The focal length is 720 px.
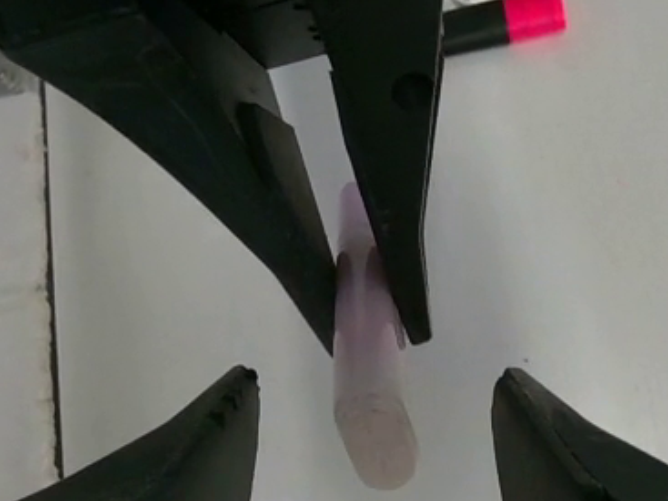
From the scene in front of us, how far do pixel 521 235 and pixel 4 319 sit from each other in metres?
0.301

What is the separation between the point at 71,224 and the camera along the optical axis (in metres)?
0.435

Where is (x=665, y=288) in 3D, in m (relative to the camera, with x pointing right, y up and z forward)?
(0.169, -0.019, 0.353)

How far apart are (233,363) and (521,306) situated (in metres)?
0.158

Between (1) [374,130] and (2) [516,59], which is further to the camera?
(2) [516,59]

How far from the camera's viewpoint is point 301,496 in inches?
14.56

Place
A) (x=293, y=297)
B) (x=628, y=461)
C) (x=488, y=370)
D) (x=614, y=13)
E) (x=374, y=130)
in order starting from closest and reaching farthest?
(x=628, y=461) < (x=374, y=130) < (x=293, y=297) < (x=488, y=370) < (x=614, y=13)

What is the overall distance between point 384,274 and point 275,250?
0.093ft

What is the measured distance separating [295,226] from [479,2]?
28.9cm

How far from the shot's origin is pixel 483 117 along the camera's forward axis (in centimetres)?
39.5

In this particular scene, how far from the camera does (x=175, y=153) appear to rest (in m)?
0.141

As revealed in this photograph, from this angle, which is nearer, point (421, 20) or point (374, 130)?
point (421, 20)

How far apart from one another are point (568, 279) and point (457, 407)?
88 millimetres

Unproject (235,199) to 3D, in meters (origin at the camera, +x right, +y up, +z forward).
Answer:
(-0.020, 0.011, 0.153)

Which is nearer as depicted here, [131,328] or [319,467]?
[319,467]

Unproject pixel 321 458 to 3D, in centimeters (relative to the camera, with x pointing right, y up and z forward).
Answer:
(-0.6, -10.8, 37.2)

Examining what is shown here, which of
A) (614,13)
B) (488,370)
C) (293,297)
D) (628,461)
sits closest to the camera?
(628,461)

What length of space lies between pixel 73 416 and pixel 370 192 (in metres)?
0.314

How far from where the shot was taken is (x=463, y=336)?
0.371m

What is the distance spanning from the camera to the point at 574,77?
15.32 inches

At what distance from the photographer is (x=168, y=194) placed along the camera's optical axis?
426 mm

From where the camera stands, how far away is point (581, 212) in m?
0.372

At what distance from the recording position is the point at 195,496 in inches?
3.93
